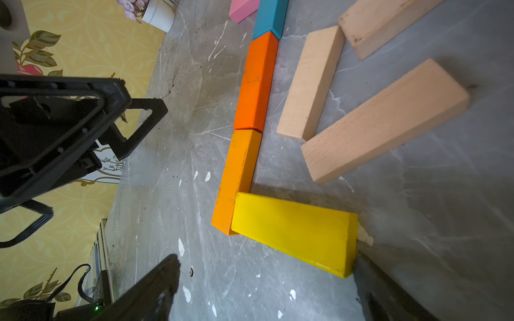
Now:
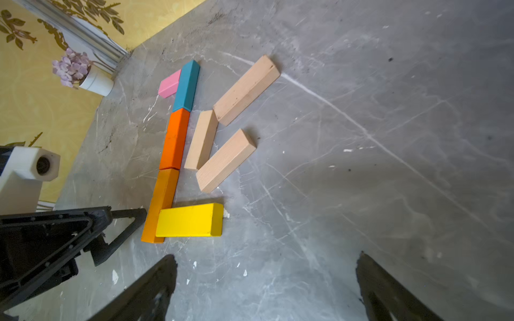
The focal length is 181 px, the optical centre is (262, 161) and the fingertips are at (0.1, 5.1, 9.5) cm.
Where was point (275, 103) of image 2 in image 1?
out of view
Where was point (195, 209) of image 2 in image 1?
[303, 212]
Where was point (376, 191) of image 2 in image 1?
out of view
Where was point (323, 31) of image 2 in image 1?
out of view
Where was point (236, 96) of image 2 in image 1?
out of view
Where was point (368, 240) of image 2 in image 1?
out of view
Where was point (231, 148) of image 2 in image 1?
[403, 105]
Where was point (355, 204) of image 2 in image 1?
out of view
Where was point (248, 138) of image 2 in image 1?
[458, 82]
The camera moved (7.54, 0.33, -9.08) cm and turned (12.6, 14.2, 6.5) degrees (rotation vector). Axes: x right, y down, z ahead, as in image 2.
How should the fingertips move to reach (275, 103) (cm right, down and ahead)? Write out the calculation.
In image 1: out of view, so can't triangulate
Depth by eye ≈ 20.8 cm
Right of the camera ≈ 1.5 cm
Down from the camera ≈ -6.2 cm
From the fingertips = (right, down, depth) - fingertips = (1.5, -6.2, 20.8) - (0.1, 5.1, 9.5) = (1.4, -11.3, 11.3) cm
Between the fingers? no
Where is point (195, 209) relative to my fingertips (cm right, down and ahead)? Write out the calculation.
In image 1: (303, 212)
Lens distortion: small
With the camera's turn undone = (303, 212) rotated by (-12.6, -14.2, -6.5) degrees = (267, 253)
Disparity in x = 267 - 195 = 72 px
Pixels from centre = 267 - 262 = 5 px
Depth = (focal length · move right - pixels from centre · move ahead) / disparity = (181 · 7.54 - 5 · (-9.08)) / 72 = (1364.74 - (-45.4)) / 72 = 1410.14 / 72 = 19.6 cm
Right of the camera ≈ -7.3 cm
Down from the camera ≈ 4.9 cm
From the fingertips = (right, down, depth) - fingertips = (-7.3, 4.9, 19.6) - (0.1, 5.1, 9.5) = (-7.4, -0.2, 10.1) cm
Between the fingers? no
